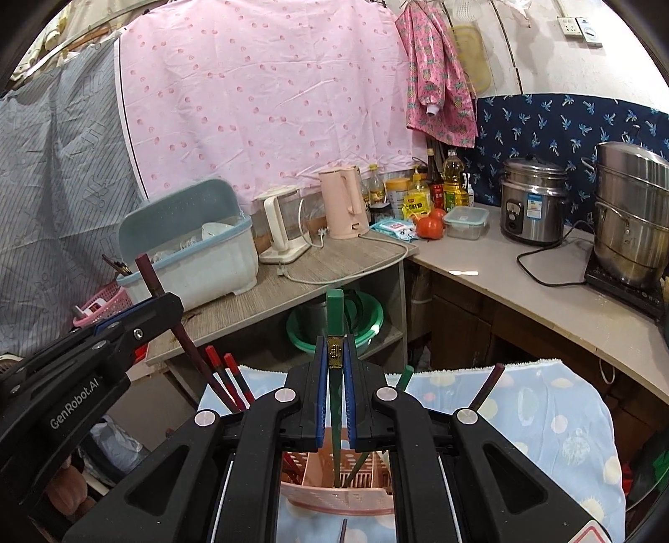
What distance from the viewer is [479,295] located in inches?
27.62

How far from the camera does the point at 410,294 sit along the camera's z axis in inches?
37.33

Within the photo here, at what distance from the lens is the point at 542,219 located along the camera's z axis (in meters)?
0.581

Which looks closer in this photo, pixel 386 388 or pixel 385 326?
pixel 386 388

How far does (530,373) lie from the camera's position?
0.328 meters

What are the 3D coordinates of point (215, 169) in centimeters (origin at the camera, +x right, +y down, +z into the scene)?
(-38.8, -35.8, 70.9)

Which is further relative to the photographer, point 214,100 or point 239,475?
point 214,100

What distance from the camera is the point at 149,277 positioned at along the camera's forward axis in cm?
11.8

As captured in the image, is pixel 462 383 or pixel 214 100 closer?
pixel 462 383

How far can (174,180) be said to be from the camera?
68.1 cm

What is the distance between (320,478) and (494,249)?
2.455 ft

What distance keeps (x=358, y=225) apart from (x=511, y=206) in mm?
521

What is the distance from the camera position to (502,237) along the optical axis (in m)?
0.746

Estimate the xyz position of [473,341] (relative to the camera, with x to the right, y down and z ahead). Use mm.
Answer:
(471, 208, 786)

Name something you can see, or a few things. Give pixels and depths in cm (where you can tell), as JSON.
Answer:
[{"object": "green chopstick", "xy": [335, 313], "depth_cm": 11.1}, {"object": "patterned cloth", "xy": [544, 418]}]

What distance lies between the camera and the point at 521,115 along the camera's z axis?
647 mm

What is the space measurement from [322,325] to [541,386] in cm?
66.8

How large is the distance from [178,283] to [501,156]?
1.254m
